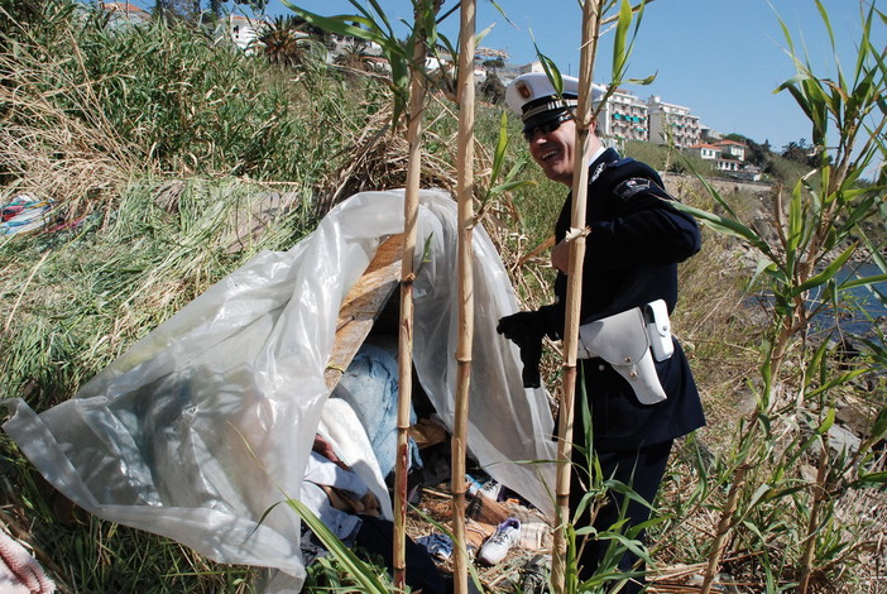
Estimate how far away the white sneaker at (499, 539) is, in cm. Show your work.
Edge pixels: (518, 519), (482, 563)
True size across the line of sight ≈ 22.1 cm
Apparent size = sqrt((518 - 482)^2 + (563 - 519)^2) = 57 px
Focal length ≈ 660 px
Depth = focal length * true size / apparent size = 660 * 22.1 / 57 = 255.9 cm
